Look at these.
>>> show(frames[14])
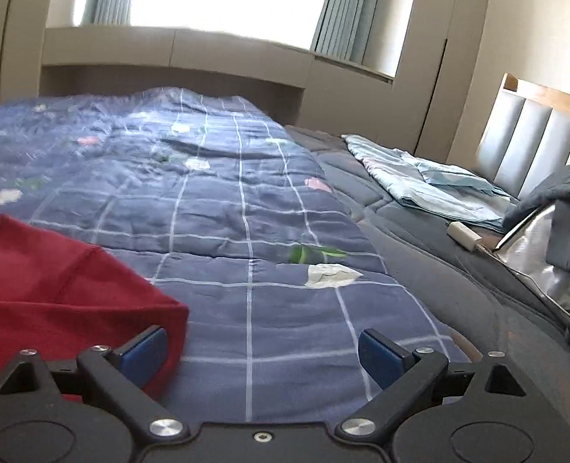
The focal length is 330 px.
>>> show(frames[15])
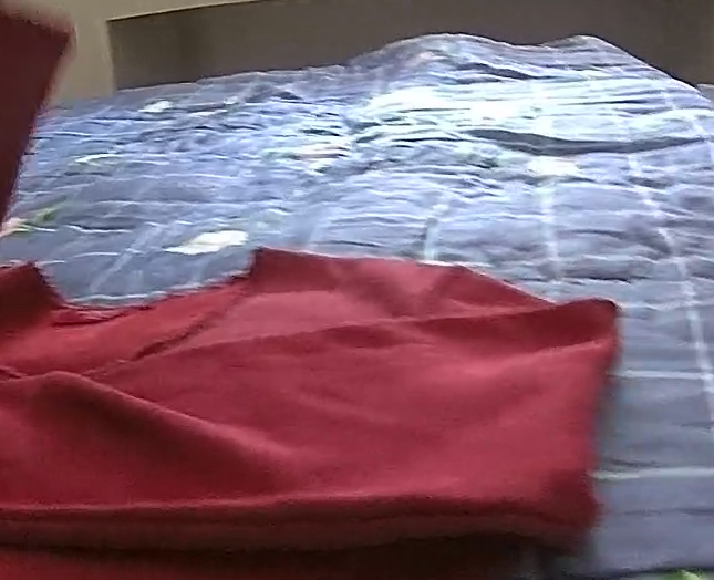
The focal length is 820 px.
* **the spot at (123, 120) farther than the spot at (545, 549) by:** 864 mm
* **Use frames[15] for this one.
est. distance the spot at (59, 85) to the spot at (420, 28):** 863 mm
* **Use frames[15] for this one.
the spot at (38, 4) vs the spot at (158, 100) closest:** The spot at (158, 100)
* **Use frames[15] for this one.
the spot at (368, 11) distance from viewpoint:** 1868 mm
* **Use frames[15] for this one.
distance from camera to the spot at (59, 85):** 1875 mm
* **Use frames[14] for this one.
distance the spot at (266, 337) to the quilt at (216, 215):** 156 mm
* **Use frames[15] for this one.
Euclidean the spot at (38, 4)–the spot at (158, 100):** 886 mm
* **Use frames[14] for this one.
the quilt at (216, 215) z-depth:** 313 mm
